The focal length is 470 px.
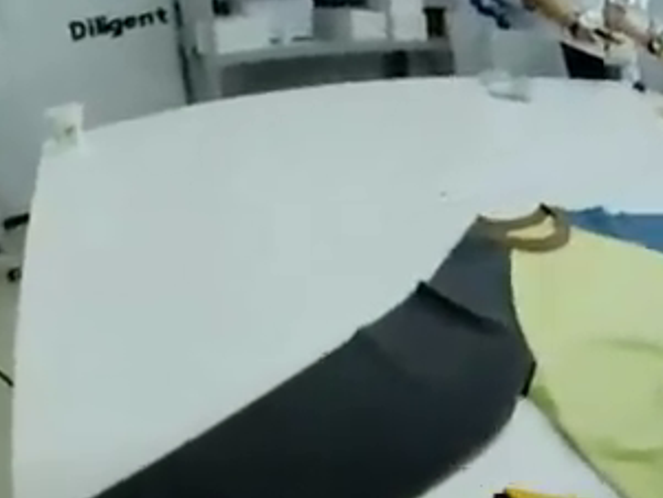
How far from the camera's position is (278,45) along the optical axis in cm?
209.6

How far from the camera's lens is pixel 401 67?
3.054m

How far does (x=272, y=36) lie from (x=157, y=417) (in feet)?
7.587

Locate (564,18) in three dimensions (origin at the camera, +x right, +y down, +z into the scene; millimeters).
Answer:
(925, -858, 1456)

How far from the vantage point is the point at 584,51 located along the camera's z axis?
154.8 cm

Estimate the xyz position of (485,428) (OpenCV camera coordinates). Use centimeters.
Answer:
(10.0, 10.6, 26.4)

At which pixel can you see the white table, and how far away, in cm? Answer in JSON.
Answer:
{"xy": [238, 203], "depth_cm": 52.9}

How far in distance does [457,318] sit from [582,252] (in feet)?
0.679

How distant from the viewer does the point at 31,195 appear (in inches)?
86.37

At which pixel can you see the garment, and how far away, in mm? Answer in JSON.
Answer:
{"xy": [437, 399], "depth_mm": 288}

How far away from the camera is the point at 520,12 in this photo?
10.742ft

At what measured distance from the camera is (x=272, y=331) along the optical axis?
1.131 ft

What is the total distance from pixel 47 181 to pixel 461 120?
2.421ft

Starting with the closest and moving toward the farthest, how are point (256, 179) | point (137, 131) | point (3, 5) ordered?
point (256, 179)
point (137, 131)
point (3, 5)

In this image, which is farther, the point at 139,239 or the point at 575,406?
the point at 139,239

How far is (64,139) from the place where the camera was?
2.335 feet

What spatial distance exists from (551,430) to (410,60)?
3090 mm

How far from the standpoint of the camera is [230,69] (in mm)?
2474

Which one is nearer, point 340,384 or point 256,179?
point 340,384
